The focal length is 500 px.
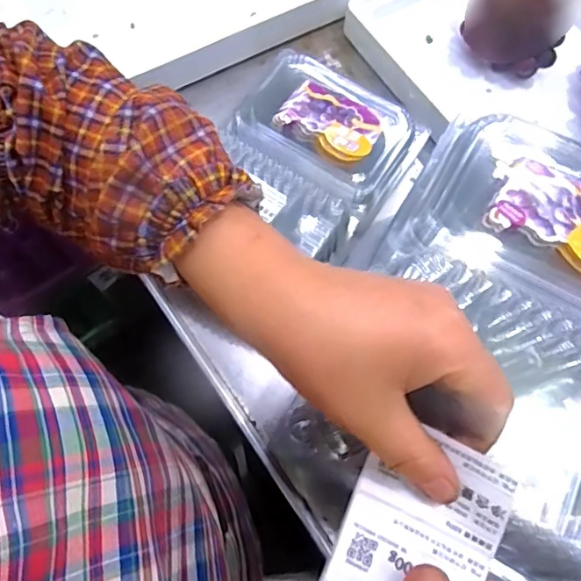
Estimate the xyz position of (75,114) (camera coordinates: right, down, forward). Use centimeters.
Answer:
(-11.3, -9.2, 24.7)

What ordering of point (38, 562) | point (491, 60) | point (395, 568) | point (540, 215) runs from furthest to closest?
1. point (491, 60)
2. point (540, 215)
3. point (395, 568)
4. point (38, 562)

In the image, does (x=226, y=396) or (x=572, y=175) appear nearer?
(x=572, y=175)

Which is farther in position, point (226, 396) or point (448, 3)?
point (448, 3)

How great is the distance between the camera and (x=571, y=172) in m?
0.402

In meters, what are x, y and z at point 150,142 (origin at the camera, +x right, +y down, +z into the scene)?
(-0.068, -0.071, 0.230)

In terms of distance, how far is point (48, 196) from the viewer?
10.13 inches

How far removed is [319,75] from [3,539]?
54.9 cm

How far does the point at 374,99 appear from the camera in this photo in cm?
59.0

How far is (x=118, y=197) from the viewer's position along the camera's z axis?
231 mm

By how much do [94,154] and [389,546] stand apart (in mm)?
231

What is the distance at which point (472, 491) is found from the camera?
0.777 ft

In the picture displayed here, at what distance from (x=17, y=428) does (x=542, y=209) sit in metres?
0.367

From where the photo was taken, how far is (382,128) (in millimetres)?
568

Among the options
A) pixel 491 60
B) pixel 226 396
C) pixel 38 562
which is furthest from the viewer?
pixel 491 60

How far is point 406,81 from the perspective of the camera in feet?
2.155

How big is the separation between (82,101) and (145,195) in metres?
0.069

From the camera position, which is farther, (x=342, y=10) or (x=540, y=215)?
(x=342, y=10)

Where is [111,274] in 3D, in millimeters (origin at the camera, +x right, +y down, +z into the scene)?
(-234, -22, 625)

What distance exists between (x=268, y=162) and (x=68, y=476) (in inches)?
14.40

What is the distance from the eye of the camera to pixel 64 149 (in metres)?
0.247

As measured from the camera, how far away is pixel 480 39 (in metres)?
0.653

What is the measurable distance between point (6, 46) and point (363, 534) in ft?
0.971
